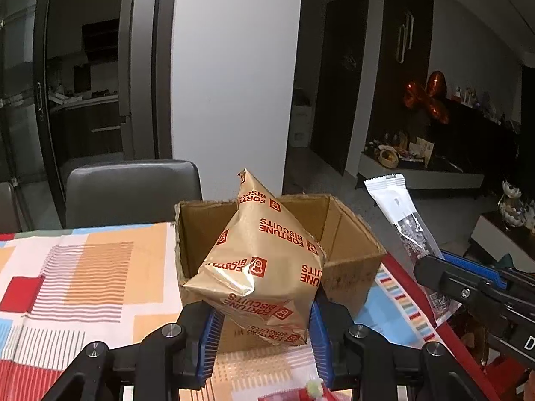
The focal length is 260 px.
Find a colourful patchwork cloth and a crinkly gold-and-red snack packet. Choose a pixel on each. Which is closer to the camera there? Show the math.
Colourful patchwork cloth: at (109, 276), depth ≈ 40.5 cm
Crinkly gold-and-red snack packet: at (261, 272), depth ≈ 9.1 cm
Comparison: 9.1 < 40.5
Closer to the camera: crinkly gold-and-red snack packet
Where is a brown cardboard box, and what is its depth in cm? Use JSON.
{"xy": [359, 248], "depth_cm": 33.8}
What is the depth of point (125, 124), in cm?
130.4
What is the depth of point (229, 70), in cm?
108.2
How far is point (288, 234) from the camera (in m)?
0.109
